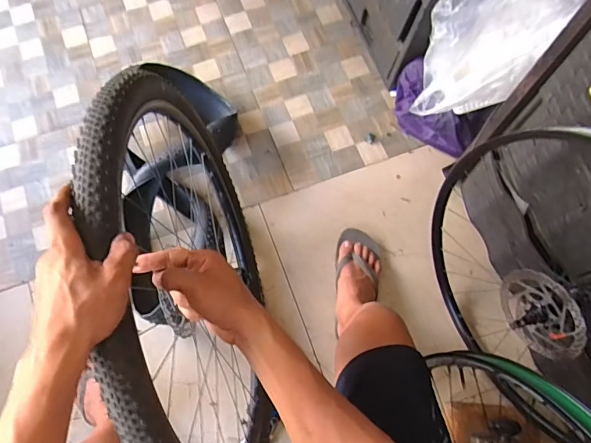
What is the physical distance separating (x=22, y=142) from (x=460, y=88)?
1.107 m

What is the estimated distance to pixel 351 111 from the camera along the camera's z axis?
4.002ft

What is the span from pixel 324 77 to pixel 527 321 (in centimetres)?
84.2

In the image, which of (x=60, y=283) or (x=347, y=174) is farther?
(x=347, y=174)

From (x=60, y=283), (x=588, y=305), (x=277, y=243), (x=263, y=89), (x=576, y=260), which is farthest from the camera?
(x=263, y=89)

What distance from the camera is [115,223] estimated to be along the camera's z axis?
0.407 meters

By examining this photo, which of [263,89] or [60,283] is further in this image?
[263,89]

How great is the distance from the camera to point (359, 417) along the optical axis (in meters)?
0.413

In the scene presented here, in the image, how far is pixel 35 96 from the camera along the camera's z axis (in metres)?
1.213

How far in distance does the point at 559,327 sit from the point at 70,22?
1.460 m

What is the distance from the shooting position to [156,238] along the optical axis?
3.485 feet

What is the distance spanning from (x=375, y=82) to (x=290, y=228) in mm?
503

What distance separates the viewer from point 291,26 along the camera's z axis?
131.8 centimetres

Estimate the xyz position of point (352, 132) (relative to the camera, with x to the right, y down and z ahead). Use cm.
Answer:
(15.0, -23.9, 120.0)

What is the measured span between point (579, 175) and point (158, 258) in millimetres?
683

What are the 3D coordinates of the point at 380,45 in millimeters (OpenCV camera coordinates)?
(225, -475, 1224)

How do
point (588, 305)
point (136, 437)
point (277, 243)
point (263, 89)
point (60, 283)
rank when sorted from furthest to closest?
point (263, 89), point (277, 243), point (588, 305), point (136, 437), point (60, 283)

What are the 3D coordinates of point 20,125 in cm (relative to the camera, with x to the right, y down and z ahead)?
(-76.2, -26.5, 117.6)

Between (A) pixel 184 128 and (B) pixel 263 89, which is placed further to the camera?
(B) pixel 263 89

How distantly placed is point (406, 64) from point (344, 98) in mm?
191

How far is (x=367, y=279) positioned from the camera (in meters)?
1.002

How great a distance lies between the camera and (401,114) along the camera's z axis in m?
1.190

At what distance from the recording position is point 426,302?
1.040 meters
